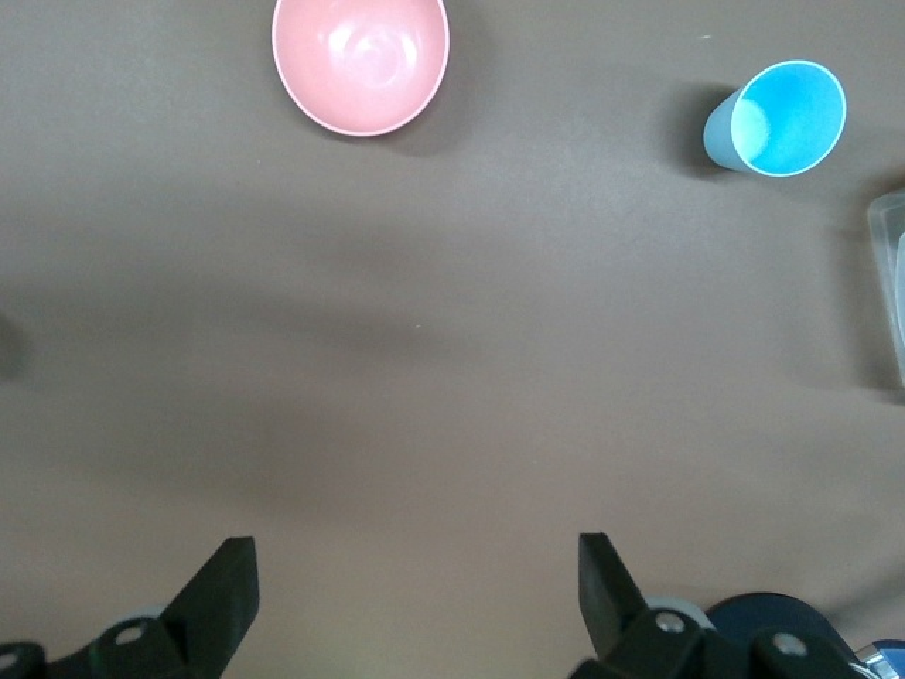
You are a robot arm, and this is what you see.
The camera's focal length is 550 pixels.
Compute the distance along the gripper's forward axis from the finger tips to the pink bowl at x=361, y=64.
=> Roughly 31.7 cm.
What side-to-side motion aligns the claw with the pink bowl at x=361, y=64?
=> 6.4 cm to the left.
